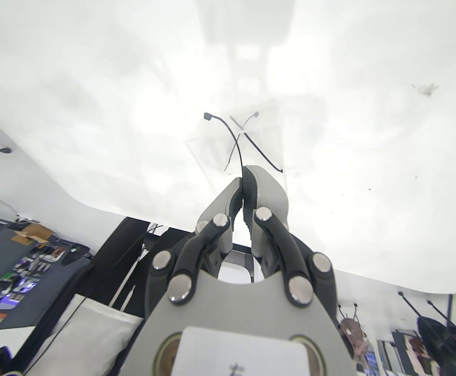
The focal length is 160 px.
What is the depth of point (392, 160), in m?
0.175
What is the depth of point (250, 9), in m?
0.113
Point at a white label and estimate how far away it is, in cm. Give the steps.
Location: (206, 351)
Opposite edges: (177, 351), (306, 351)
Size in the image = 306 − 177 = 129 px
Physical size ≈ 3.6 cm
Depth = focal length × physical size ÷ size in the image = 160 × 3.6 ÷ 129 = 4.5 cm
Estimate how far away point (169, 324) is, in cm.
5.1
